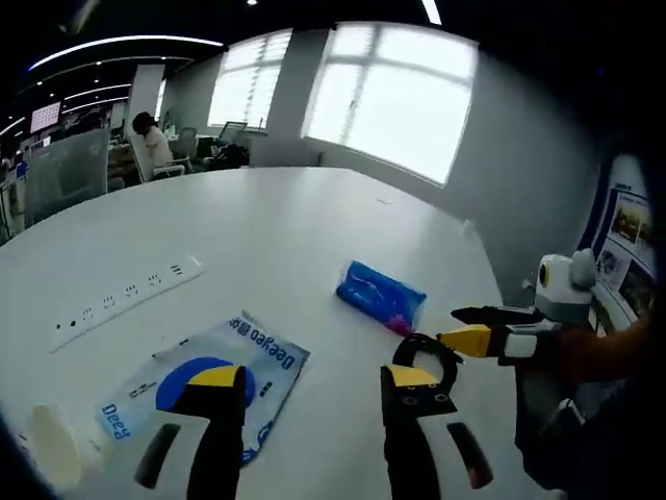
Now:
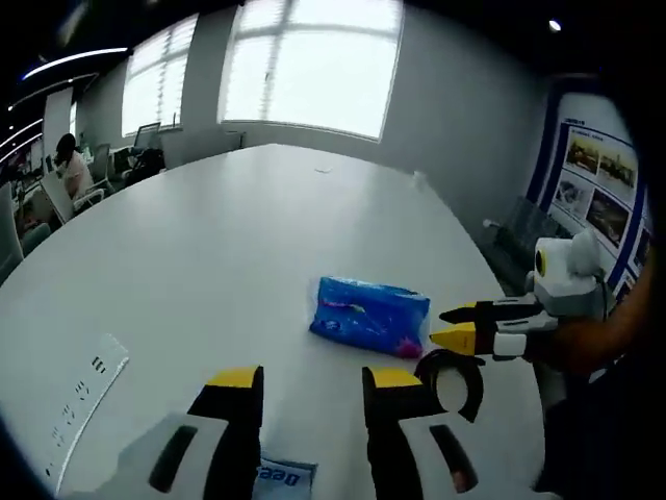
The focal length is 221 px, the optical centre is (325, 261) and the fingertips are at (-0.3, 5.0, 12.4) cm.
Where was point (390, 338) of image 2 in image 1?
[389, 311]
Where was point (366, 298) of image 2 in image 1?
[381, 281]
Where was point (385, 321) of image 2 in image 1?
[389, 300]
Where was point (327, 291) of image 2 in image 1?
[354, 270]
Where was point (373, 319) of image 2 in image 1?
[381, 296]
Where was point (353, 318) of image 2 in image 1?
[367, 291]
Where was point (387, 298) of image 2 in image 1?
[395, 285]
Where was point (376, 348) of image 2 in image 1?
[377, 317]
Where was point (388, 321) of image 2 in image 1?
[392, 301]
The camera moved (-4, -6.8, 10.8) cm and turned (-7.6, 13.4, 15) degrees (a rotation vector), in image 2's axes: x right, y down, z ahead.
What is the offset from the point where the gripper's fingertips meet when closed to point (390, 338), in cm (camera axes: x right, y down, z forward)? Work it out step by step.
Same point in image 1: (389, 311)
Lens distortion: small
Corrected for the turn = (389, 311) rotated by (7.6, -13.4, -15) degrees = (342, 269)
Disparity in y = 269 - 338 = -69 px
Pixels from centre = 269 - 261 = 8 px
Depth = (focal length * move down - pixels from centre * move ahead) / disparity = (221 * (-6.8) - 8 * 10.8) / (-69) = (-1502.8 - 86.4) / (-69) = -1589.2 / (-69) = 23.0 cm
Right of the camera ~ 7.4 cm
Down from the camera ~ 8.6 cm
From the fingertips = (right, down, depth) - fingertips = (7.4, 8.6, 23.0) - (-0.3, 5.0, 12.4) = (7.7, 3.6, 10.6) cm
If I closed now, would that point be between the fingertips? no
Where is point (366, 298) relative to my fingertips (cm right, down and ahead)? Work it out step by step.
Same point in image 1: (381, 281)
Lens distortion: small
Corrected for the turn = (381, 281) rotated by (7.6, -13.4, -15) degrees = (328, 244)
Disparity in y = 244 - 298 = -54 px
Pixels from centre = 244 - 261 = -17 px
Depth = (focal length * move down - pixels from centre * move ahead) / disparity = (221 * (-6.8) - (-17) * 10.8) / (-54) = (-1502.8 - (-183.6)) / (-54) = -1319.2 / (-54) = 24.4 cm
Right of the camera ~ 4.7 cm
Down from the camera ~ 4.2 cm
From the fingertips = (right, down, depth) - fingertips = (4.7, 4.2, 24.4) - (-0.3, 5.0, 12.4) = (5.0, -0.8, 12.0) cm
If I closed now, would that point be between the fingertips? no
